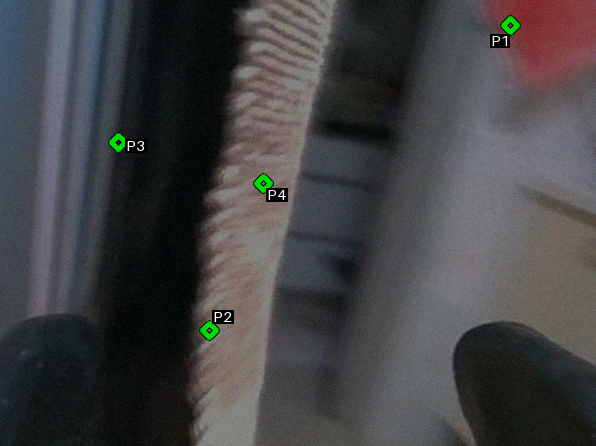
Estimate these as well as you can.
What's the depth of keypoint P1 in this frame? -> Roughly 101.2 cm.
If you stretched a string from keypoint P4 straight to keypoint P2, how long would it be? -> Roughly 2.2 cm.
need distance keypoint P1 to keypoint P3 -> Roughly 102.7 cm.
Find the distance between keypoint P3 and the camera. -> Roughly 9.0 cm.
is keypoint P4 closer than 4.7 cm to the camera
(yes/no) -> No.
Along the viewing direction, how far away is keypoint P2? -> Roughly 8.5 cm.
